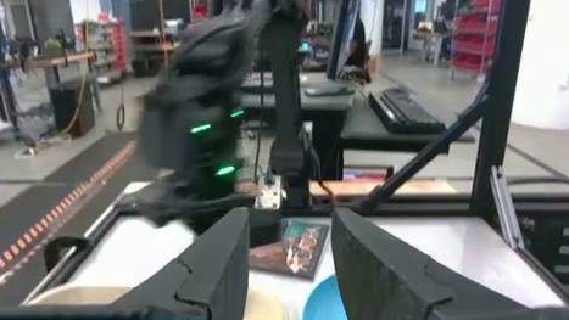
Operator: How far does the camera sit from the point at (275, 295)? Measure in inches. Return JSON.
Robot: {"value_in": 25.1}
Operator: Which is nearest the camera out of the point at (508, 236) and the point at (463, 203)? Return JSON.
Robot: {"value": "point at (508, 236)"}
Operator: What distance separates the point at (503, 11) from the camera? Measure in inches. Return JSON.
Robot: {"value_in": 27.2}
Operator: Depth to the point at (229, 282), please. Measure in inches. Return JSON.
Robot: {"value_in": 2.8}
